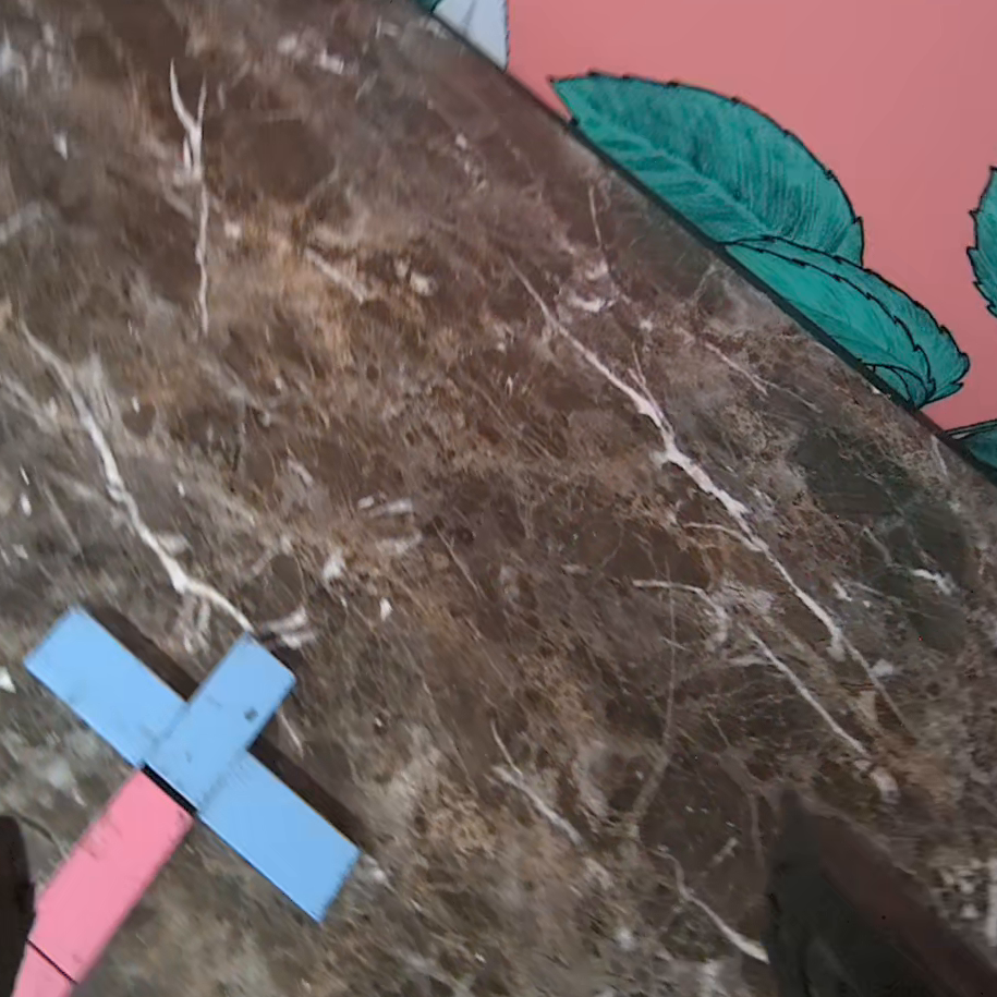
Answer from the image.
Which side border of the image, left or right, has less space between it and the pink block at (122,852)?
=> left
In a top-to-bottom list of what's in the photo, would the light blue block at (239,697) be placed ahead of the pink block at (122,852)?
=> yes
When adding a border on one side to centre the light blue block at (239,697), which side is left without a border, right or left?
=> right
